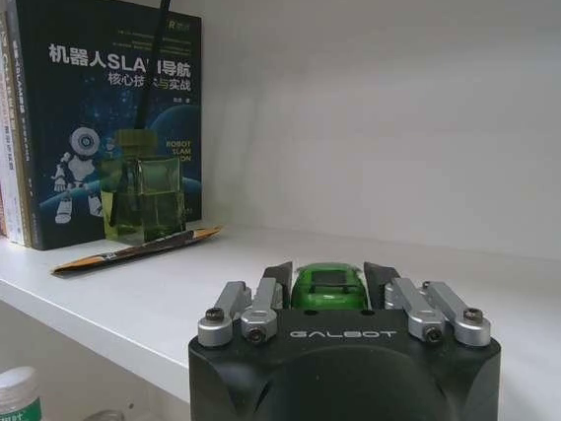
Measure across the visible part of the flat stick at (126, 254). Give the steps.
True span ≈ 14.6 cm
Endpoints: (54, 274), (219, 229)
Apparent span = √((219 − 54)² + (274 − 229)²) = 171 px
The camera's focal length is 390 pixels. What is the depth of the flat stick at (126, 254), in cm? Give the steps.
Depth = focal length × true span / apparent span = 390 × 14.6 / 171 = 33.3 cm
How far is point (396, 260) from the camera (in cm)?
30.5
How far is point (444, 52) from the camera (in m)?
0.315
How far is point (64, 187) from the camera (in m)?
0.386
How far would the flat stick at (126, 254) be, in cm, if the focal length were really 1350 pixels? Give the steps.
Depth = focal length × true span / apparent span = 1350 × 14.6 / 171 = 115.3 cm
